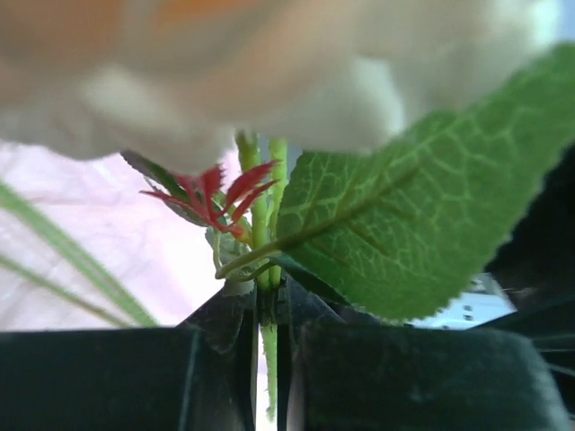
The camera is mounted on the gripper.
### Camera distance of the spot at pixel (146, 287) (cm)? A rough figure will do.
35

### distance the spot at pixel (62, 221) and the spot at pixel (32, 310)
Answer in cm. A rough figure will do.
7

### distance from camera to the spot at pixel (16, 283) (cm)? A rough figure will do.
27

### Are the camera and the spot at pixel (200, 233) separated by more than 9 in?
Yes

